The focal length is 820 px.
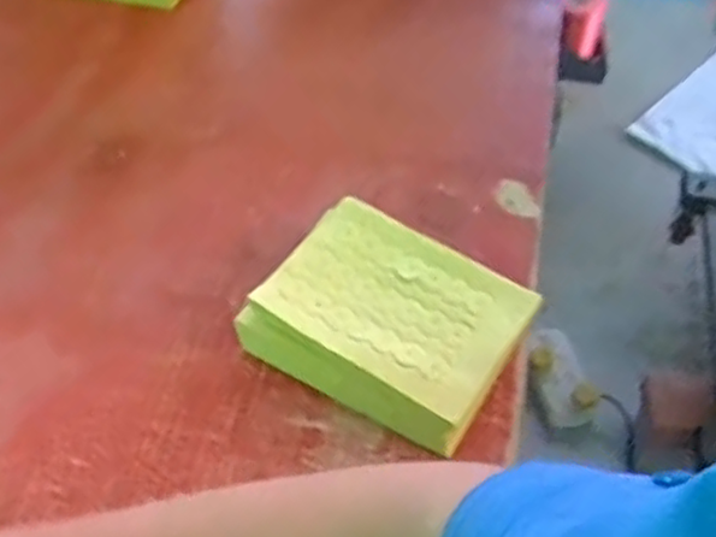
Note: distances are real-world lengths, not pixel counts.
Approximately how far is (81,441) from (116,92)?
0.348 meters

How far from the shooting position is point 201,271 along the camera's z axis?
61.9 cm

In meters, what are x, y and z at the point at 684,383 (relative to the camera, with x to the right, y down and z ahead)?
(0.537, 0.189, 1.339)

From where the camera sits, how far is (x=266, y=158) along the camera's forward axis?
2.228 feet

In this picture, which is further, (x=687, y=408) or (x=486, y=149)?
(x=687, y=408)

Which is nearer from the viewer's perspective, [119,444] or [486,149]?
[119,444]

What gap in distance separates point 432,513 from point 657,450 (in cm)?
123.6

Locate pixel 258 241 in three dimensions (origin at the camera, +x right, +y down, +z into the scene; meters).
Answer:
(-0.078, -0.021, 0.638)

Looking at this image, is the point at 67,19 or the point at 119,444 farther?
the point at 67,19

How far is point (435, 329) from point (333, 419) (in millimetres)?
89

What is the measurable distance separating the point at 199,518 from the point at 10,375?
29.4cm

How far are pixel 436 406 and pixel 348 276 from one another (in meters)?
0.116

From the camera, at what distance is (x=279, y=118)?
692 millimetres

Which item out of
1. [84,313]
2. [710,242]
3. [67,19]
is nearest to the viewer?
[84,313]

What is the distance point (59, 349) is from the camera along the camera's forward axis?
571mm

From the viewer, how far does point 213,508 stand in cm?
32.0

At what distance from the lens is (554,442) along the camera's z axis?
1477 millimetres

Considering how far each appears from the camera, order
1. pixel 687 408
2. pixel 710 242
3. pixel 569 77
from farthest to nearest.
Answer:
pixel 569 77 > pixel 710 242 > pixel 687 408

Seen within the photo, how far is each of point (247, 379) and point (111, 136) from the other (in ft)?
0.915

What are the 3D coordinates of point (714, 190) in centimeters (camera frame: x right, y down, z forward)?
(74.4, -16.2, 170.0)

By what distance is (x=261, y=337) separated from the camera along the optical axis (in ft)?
1.811

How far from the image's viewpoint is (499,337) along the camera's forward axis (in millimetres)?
529

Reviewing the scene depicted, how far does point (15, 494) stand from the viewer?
50.1cm
